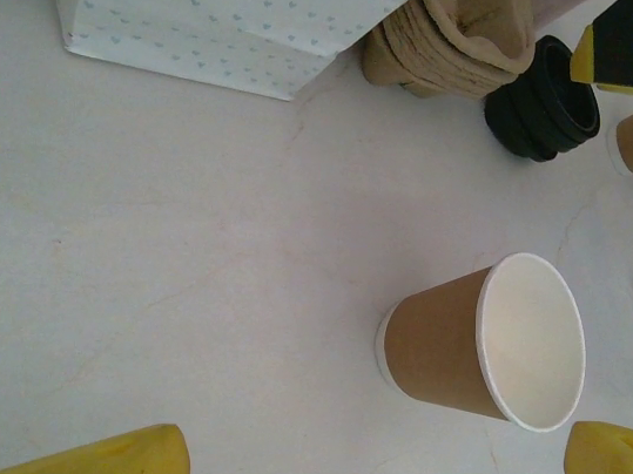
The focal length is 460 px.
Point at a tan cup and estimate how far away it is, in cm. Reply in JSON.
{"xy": [463, 323], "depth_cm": 21.3}
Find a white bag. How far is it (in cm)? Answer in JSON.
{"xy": [258, 43], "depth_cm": 21.2}
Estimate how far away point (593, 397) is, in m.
0.420
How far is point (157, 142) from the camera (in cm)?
22.2
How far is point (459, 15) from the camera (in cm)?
31.7
